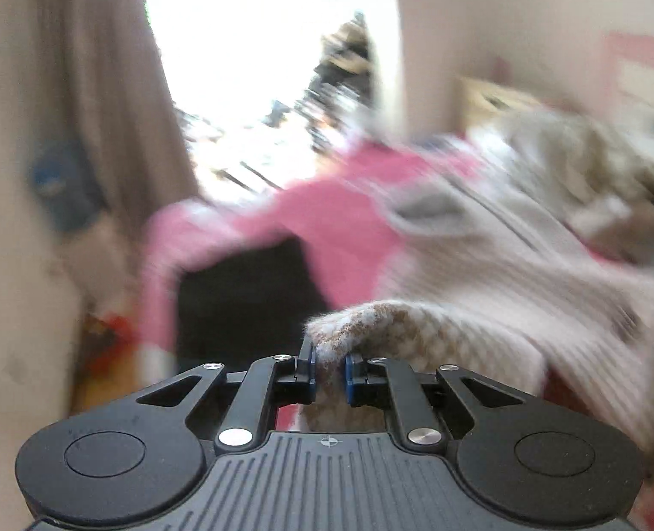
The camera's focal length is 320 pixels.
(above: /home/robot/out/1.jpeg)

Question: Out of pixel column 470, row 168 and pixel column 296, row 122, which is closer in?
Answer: pixel column 470, row 168

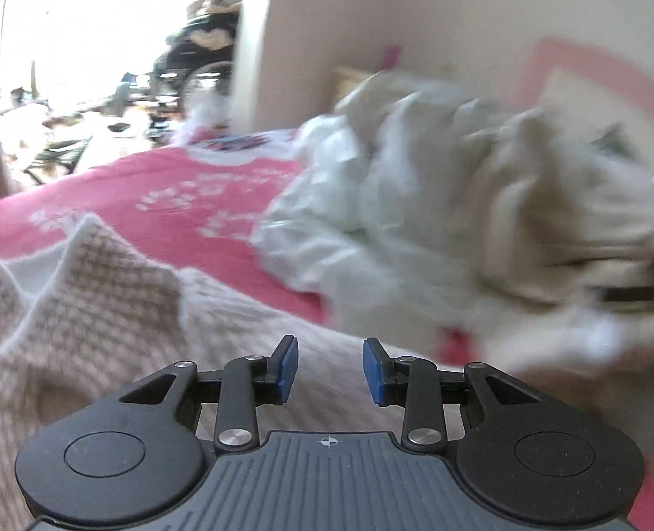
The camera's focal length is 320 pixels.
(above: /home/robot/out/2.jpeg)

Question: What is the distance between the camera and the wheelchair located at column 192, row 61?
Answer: 134.7 cm

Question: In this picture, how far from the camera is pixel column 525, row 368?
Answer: 18.9 cm

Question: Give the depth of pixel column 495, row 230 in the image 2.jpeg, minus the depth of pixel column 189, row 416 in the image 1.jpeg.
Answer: 18.4 cm

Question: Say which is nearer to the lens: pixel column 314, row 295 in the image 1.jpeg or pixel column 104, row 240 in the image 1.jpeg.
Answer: pixel column 314, row 295 in the image 1.jpeg

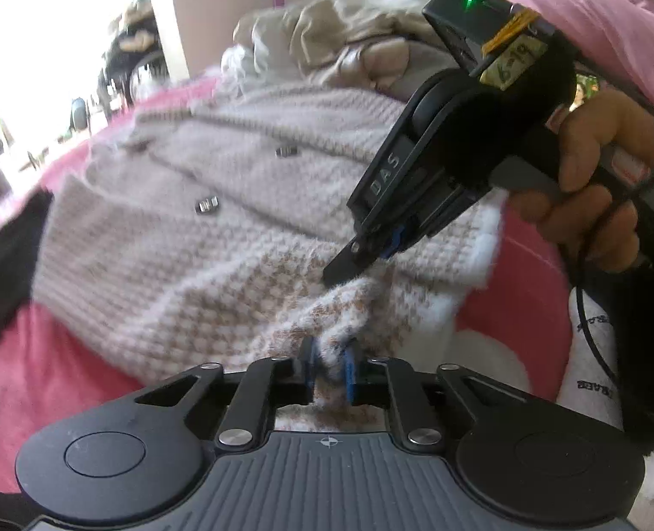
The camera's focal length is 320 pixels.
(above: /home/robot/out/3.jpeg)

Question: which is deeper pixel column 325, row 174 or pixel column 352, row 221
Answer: pixel column 325, row 174

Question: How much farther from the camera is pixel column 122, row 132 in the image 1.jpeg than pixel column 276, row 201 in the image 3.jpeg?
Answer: 78.9 cm

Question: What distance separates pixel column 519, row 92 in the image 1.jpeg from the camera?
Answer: 116.1 cm

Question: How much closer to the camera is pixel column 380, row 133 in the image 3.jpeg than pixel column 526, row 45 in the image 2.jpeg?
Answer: 54.0 cm

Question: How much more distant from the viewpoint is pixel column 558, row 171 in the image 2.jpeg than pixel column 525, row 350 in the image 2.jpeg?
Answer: 3.3 cm

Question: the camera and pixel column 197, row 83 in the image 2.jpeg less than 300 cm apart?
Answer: yep

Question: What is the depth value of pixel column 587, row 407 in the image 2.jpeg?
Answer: 18.4 cm

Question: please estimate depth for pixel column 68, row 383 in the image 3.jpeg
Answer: 18.6 cm

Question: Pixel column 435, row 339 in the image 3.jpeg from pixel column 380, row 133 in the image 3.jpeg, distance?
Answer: 25.5 cm

